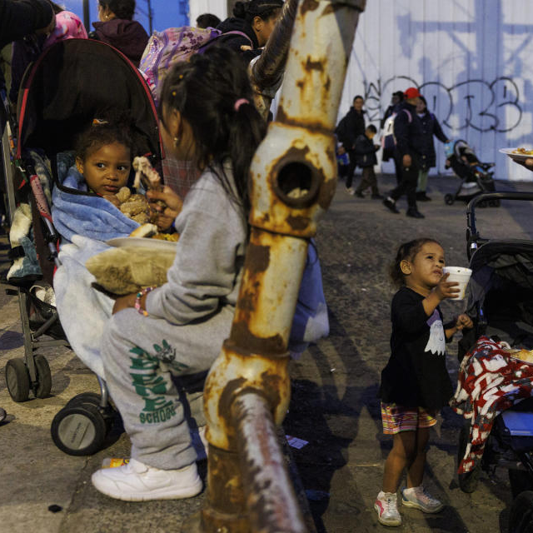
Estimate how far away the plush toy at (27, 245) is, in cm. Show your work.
Edge pixels: (19, 204), (26, 278)
Physical span ≈ 35.5 cm
Span in the image = √((26 - 19)² + (278 - 204)²) = 74 px
Focal length ≈ 750 px
Distance from the camera = focal length × physical span / span in the image = 750 × 35.5 / 74 = 359.8 cm
